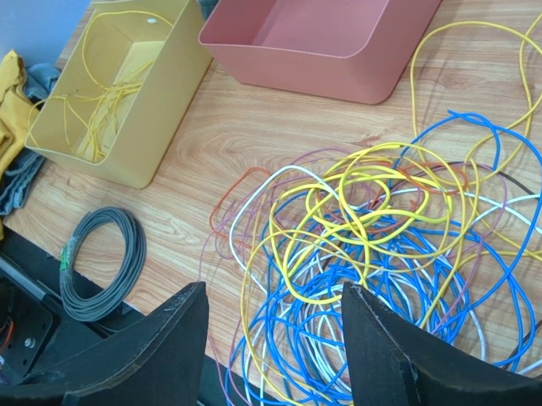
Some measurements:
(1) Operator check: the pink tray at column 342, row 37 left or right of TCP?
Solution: Right
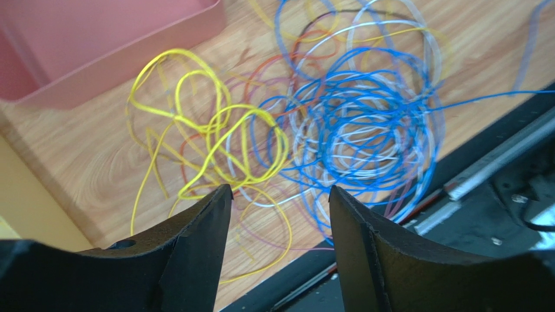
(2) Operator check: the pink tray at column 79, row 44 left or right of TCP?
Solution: Left
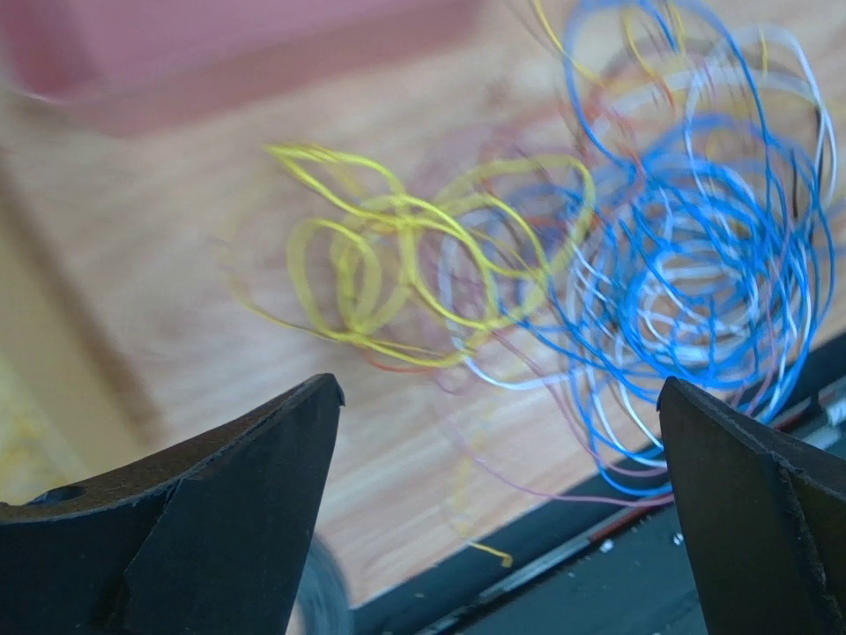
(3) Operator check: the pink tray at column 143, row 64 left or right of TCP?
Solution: Left
